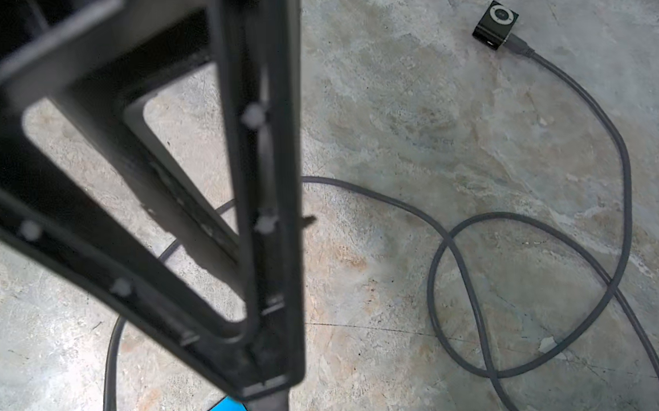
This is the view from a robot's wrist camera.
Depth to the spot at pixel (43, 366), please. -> Its depth is about 232 mm.
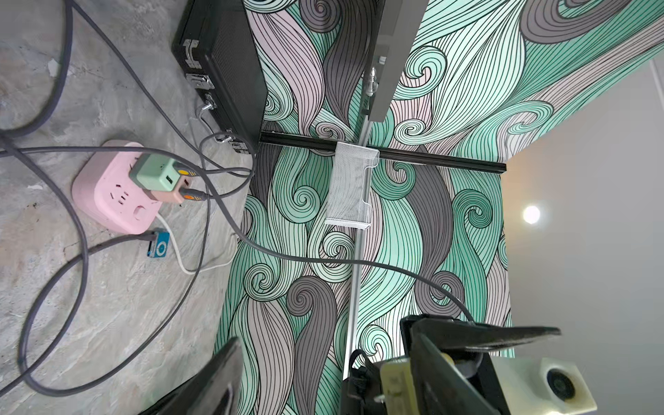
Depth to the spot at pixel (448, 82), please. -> Its depth is about 607 mm.
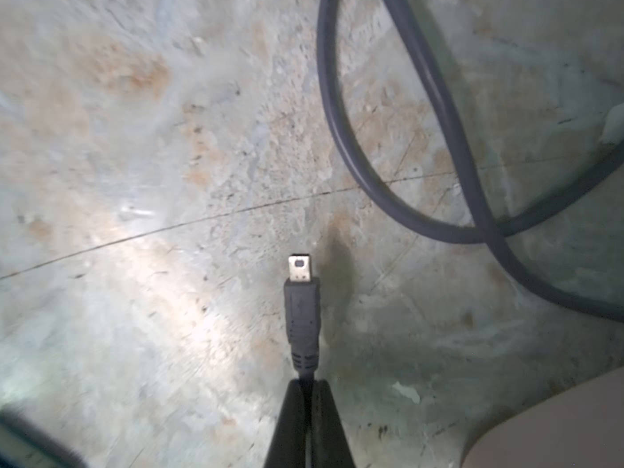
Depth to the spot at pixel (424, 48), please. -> Its depth is about 95 mm.
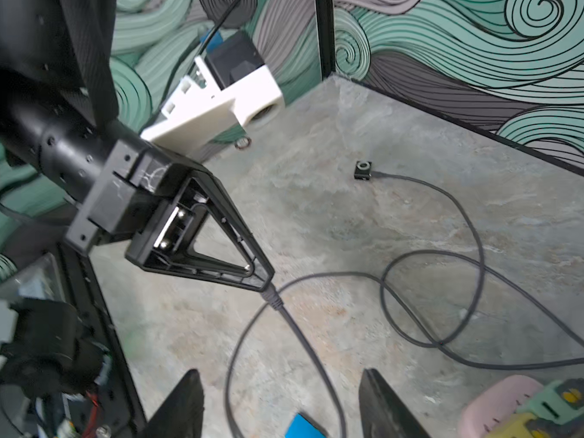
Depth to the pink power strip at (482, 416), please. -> Its depth is about 305 mm.
